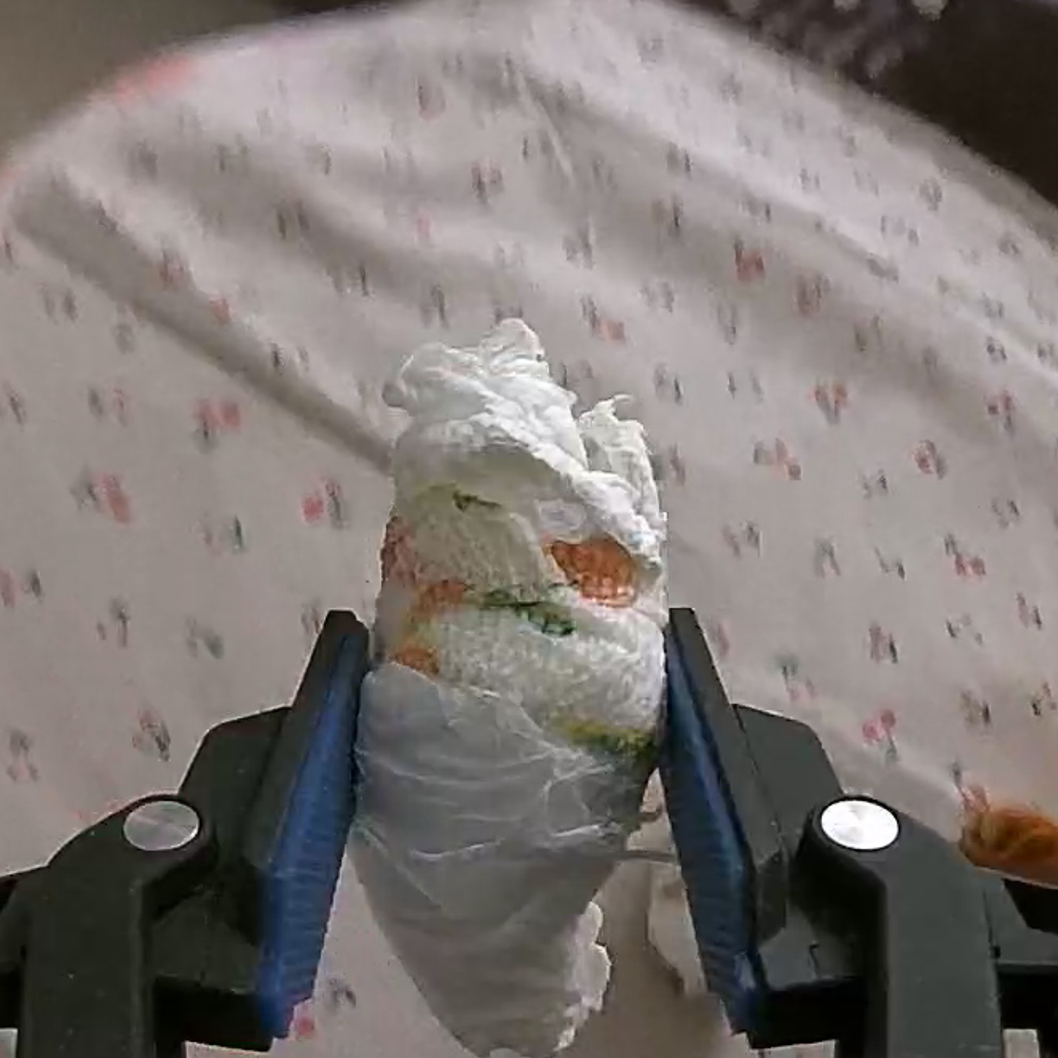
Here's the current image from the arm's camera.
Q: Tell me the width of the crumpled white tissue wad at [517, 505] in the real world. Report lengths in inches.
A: approximately 1.3 inches
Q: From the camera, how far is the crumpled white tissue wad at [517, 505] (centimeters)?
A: approximately 11.1 centimeters
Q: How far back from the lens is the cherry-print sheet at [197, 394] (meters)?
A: approximately 0.299 meters
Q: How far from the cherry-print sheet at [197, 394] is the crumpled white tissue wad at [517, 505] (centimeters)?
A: approximately 21.4 centimeters
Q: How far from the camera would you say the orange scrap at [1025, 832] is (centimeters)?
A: approximately 24.2 centimeters
